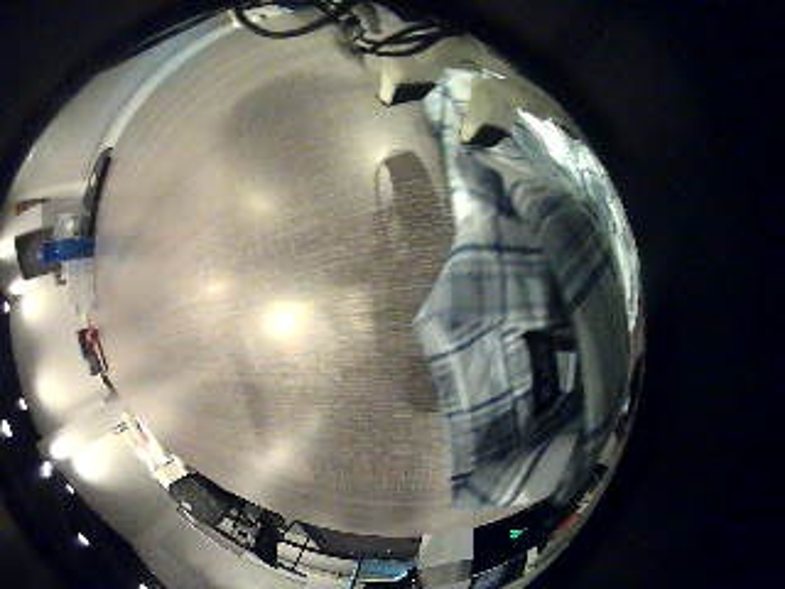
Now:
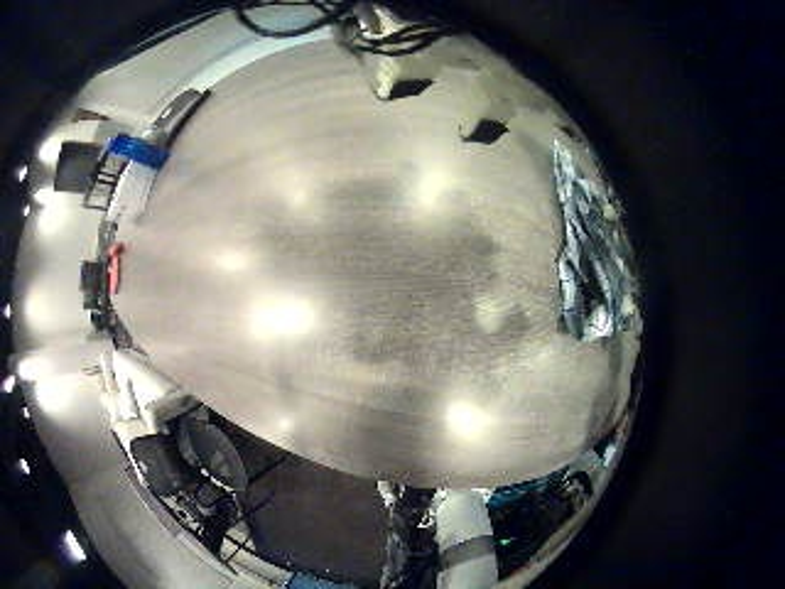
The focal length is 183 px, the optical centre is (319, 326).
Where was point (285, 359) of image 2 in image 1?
[208, 445]
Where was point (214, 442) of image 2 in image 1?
hidden
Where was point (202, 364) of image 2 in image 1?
[173, 439]
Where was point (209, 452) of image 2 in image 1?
hidden
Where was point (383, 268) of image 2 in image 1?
[222, 379]
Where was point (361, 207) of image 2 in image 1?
[184, 309]
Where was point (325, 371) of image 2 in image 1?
[233, 458]
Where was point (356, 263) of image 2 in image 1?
[204, 375]
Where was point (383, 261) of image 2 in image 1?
[219, 372]
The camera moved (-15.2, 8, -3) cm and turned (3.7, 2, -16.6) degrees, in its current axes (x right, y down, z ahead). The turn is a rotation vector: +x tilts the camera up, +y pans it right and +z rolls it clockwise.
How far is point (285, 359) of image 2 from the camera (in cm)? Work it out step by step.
Match in image 1: (208, 445)
Lens distortion: too large to triangulate
Depth by eye ≈ 20.3 cm
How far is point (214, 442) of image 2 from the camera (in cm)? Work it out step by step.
Match in image 1: hidden, so can't triangulate
Depth by eye ≈ 81.8 cm
